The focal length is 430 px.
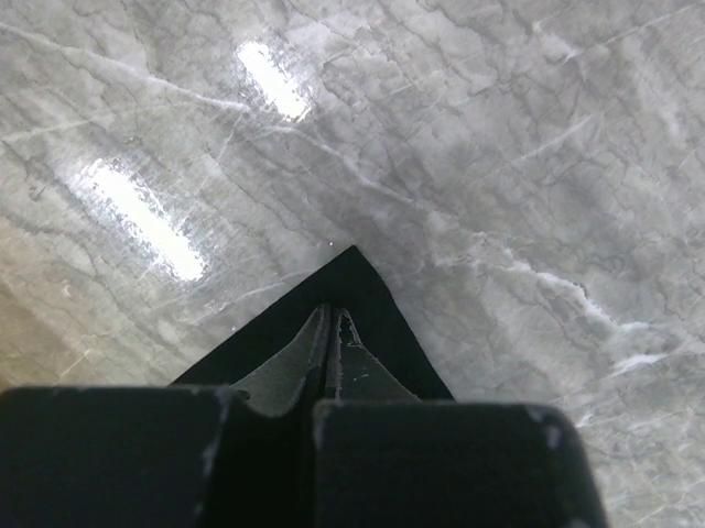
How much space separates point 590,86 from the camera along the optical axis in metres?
0.139

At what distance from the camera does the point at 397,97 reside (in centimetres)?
13.6

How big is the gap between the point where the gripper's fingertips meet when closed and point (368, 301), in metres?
0.014

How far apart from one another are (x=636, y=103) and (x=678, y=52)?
1.9cm

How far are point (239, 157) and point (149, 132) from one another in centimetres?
2.9

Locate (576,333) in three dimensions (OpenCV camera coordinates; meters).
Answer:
(0.086, 0.026, 0.163)

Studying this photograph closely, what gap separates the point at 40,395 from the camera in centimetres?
3.4

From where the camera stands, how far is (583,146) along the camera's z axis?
14.4 centimetres

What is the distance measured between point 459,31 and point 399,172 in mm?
46

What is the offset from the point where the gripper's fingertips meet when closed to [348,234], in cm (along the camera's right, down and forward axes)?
(0.5, -2.9, -0.2)

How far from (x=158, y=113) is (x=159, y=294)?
2.34 inches

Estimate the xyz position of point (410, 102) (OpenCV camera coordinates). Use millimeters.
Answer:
(19, -52, 137)

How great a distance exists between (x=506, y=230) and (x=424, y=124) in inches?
1.83

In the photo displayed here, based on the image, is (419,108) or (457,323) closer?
(419,108)

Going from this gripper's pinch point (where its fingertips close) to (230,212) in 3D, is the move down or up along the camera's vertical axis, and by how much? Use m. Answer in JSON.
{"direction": "up", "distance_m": 0.036}

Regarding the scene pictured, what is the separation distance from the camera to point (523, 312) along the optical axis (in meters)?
0.159

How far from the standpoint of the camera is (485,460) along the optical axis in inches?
1.21

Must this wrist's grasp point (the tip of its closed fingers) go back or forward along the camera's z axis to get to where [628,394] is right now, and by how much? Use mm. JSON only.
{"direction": "forward", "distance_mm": 23}

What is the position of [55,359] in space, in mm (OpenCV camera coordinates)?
(-105, 33, 152)

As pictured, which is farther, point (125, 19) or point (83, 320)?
point (83, 320)

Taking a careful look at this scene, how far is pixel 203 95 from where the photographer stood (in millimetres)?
132

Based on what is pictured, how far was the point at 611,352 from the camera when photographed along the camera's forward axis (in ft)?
0.546

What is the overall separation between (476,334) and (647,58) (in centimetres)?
10.8

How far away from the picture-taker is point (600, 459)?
180 millimetres

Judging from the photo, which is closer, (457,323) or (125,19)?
(125,19)
